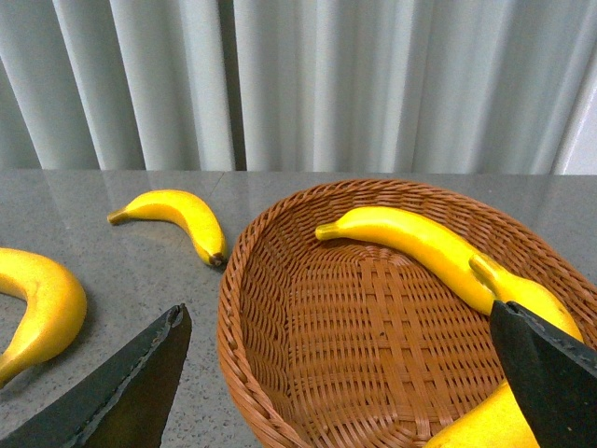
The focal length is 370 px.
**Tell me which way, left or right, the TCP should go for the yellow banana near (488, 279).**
Right.

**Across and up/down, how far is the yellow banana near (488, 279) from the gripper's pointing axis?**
It's 13.5 centimetres right and 10.4 centimetres down in the gripper's frame.

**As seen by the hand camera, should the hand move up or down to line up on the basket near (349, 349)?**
Should be down.

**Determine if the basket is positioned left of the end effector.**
no

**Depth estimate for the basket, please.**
Its depth is about 27.4 centimetres.

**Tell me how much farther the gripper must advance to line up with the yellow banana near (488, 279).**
Approximately 14.7 centimetres.

